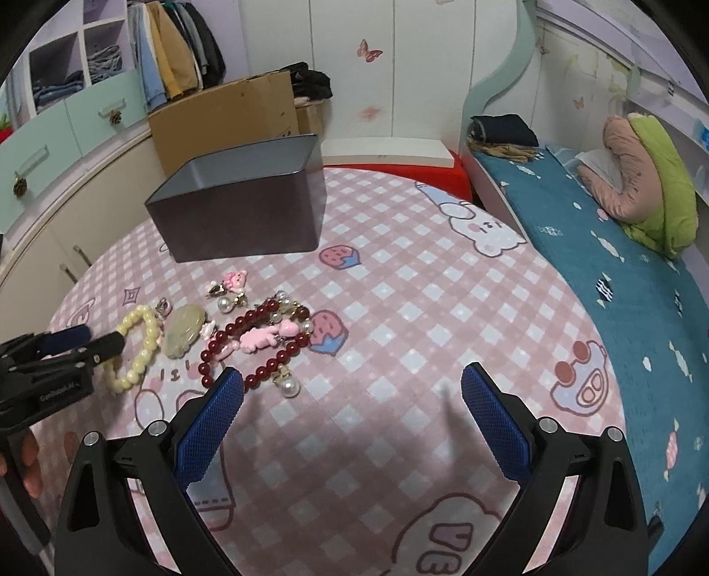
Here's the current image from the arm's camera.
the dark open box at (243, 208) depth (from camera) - 181 mm
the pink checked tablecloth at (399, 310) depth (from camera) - 172 mm
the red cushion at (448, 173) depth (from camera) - 1084 mm
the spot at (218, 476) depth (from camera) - 108 mm
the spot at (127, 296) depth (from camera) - 199 mm
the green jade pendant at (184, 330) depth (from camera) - 161 mm
